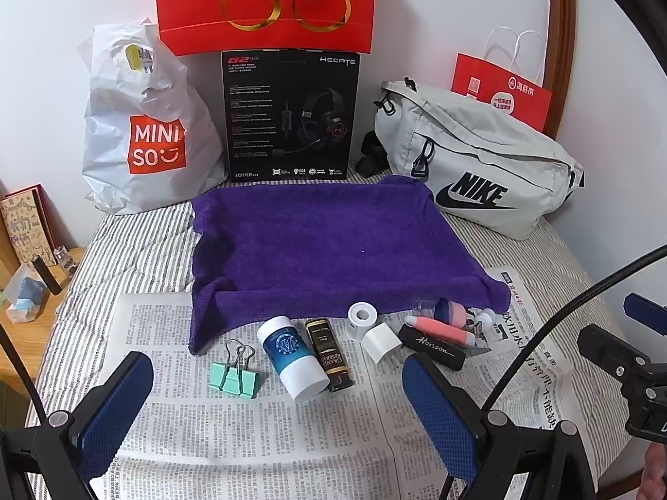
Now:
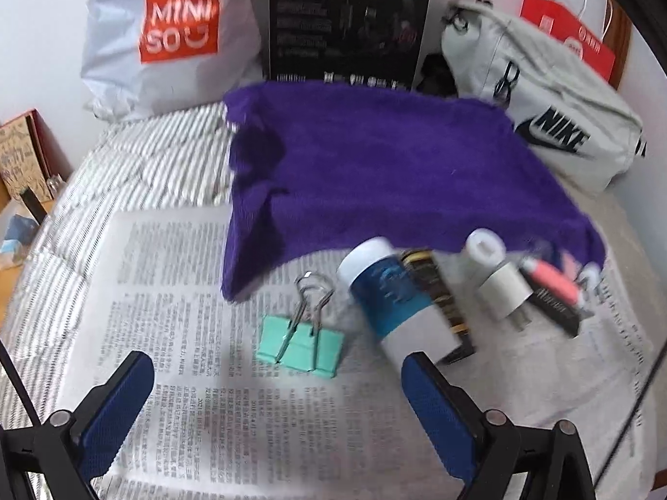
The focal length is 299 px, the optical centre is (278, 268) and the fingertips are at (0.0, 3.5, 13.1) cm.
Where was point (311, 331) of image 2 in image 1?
[236, 371]
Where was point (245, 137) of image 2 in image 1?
[203, 246]
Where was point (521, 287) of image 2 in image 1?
[391, 339]
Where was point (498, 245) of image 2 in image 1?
[372, 312]
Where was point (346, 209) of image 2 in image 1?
[262, 298]
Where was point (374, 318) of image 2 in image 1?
[274, 365]
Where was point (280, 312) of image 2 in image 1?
[223, 361]
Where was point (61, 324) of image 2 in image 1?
[88, 368]
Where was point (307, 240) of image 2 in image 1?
[242, 317]
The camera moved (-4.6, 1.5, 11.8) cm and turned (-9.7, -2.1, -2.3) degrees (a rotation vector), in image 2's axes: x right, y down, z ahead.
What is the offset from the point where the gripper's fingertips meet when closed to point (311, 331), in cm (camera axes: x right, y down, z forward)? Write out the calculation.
Same point in image 1: (236, 371)
Lens distortion: small
Corrected for the turn = (236, 371) rotated by (9.7, 2.1, 2.3) degrees = (246, 315)
Shift in x = 246 − 311 = -65 px
Pixels from centre = 246 − 278 = -32 px
Depth = (focal length × move right − pixels from centre × move ahead) ÷ shift = (299 × (-4.6) − (-32) × 11.8) ÷ (-65) = (-1375.4 − (-377.6)) ÷ (-65) = -997.8 ÷ (-65) = 15.4 cm
Right of the camera = (x − centre x) × depth ÷ focal length = (311 − 278) × 15.4 ÷ 299 = 1.7 cm
Down from the camera = (y − centre y) × depth ÷ focal length = (331 − 268) × 15.4 ÷ 299 = 3.2 cm
From the fingertips = (right, down, depth) − fingertips = (1.7, 3.2, 15.4) − (0.0, 3.5, 13.1) = (1.7, -0.3, 2.3) cm
Between the fingers? no
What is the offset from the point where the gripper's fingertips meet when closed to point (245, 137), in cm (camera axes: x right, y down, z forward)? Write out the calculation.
Same point in image 1: (203, 246)
Lens distortion: too large to triangulate
Estimated depth ≈ 20.5 cm
Right of the camera ≈ -2.5 cm
Down from the camera ≈ -9.7 cm
From the fingertips = (right, down, depth) − fingertips = (-2.5, -9.7, 20.5) − (0.0, 3.5, 13.1) = (-2.5, -13.2, 7.4) cm
Between the fingers? no
